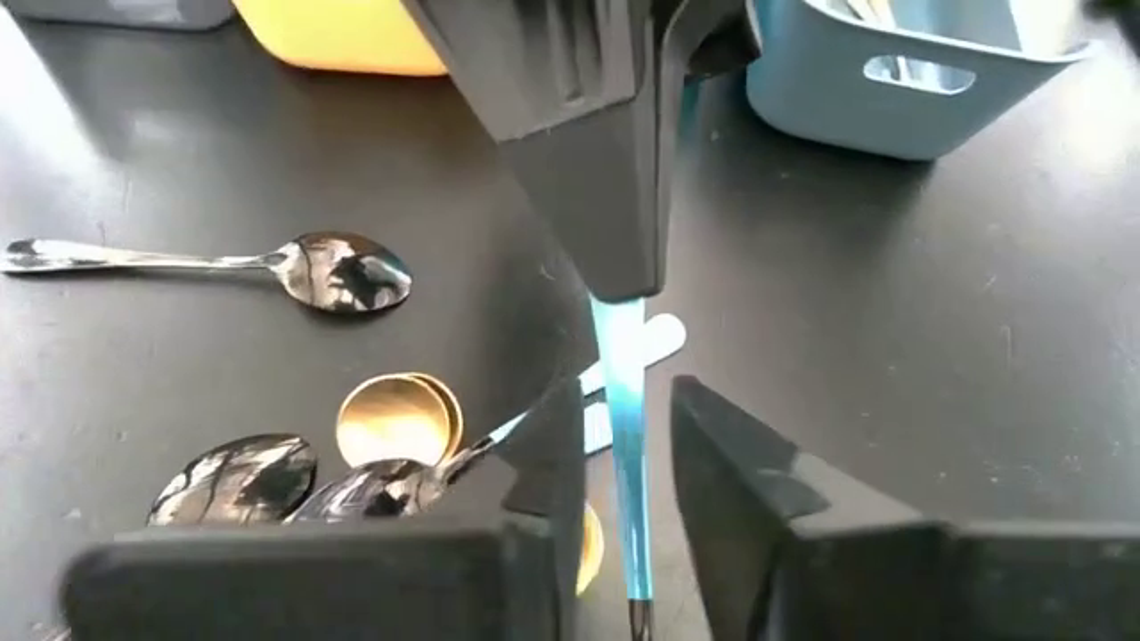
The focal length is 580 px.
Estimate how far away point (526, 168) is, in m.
0.111
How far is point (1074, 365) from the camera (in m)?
0.266
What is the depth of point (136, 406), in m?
0.221
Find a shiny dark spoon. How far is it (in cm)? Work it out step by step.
Pixel: (246, 481)
Opposite edges: (171, 479), (314, 479)
Size in pixels = 314 - 171 = 143 px
Physical size ≈ 4.8 cm
Depth = focal length × physical size / size in pixels = 580 × 4.8 / 143 = 19.5 cm
